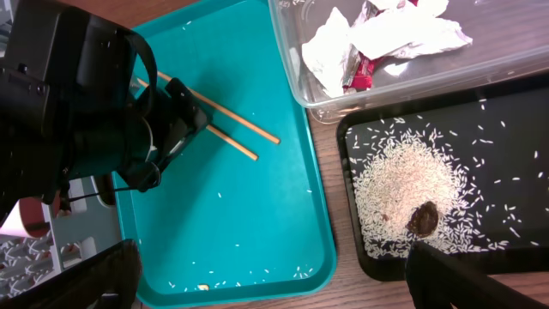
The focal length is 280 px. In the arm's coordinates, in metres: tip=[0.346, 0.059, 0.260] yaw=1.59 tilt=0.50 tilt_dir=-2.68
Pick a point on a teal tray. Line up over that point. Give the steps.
Teal tray: pixel (250, 234)
Going straight down, the gripper lands at: (320, 187)
Error right in the picture: about -0.093 m
Error up in the picture: about -0.068 m
Picture right, in the arm's axes = (cos(yaw), sin(yaw)) = (cos(1.59), sin(1.59)) = (-0.019, 1.000)
Picture up, in the arm's axes = (-sin(yaw), cos(yaw)) = (-1.000, -0.019)
Move = error right * picture right + error up * picture up = -0.093 * (-0.019, 1.000) + (-0.068) * (-1.000, -0.019) = (0.070, -0.092) m
Target = tip + move = (0.346, 0.059) + (0.070, -0.092) = (0.416, -0.033) m
Distance to move = sqrt(0.070^2 + (-0.092)^2) = 0.116 m
Already lined up (within 0.02 m)? 0.116 >= 0.02, so no
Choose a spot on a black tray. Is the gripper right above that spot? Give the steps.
Black tray: pixel (525, 91)
Going straight down, the gripper lands at: (320, 187)
Error right in the picture: about 0.219 m
Error up in the picture: about 0.109 m
Picture right, in the arm's axes = (cos(yaw), sin(yaw)) = (cos(1.59), sin(1.59)) = (-0.019, 1.000)
Picture up, in the arm's axes = (-sin(yaw), cos(yaw)) = (-1.000, -0.019)
Move = error right * picture right + error up * picture up = 0.219 * (-0.019, 1.000) + 0.109 * (-1.000, -0.019) = (-0.113, 0.217) m
Target = tip + move = (0.346, 0.059) + (-0.113, 0.217) = (0.233, 0.276) m
Distance to move = sqrt((-0.113)^2 + 0.217^2) = 0.245 m
Lined up (within 0.02 m)? 0.245 >= 0.02, so no
